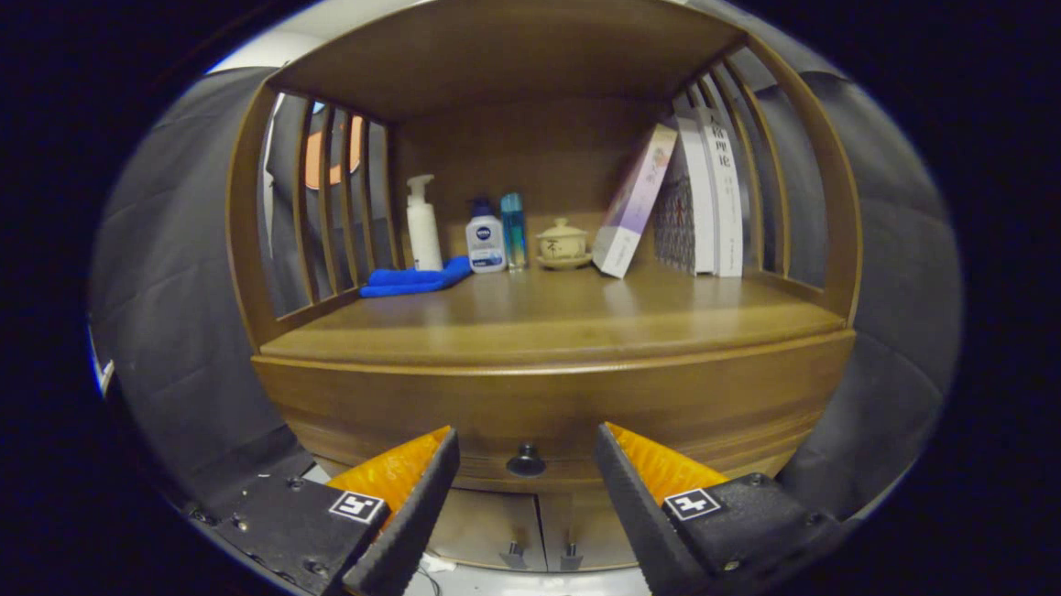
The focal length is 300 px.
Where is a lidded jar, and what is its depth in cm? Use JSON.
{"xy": [563, 243], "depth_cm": 40.8}
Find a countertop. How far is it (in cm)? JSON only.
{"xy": [554, 322], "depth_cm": 21.4}
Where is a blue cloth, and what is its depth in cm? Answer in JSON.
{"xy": [415, 280], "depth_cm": 37.9}
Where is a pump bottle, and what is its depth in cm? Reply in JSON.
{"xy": [423, 226], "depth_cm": 42.7}
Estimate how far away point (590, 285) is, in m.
0.321
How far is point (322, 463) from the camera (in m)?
0.226
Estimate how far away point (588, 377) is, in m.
0.156
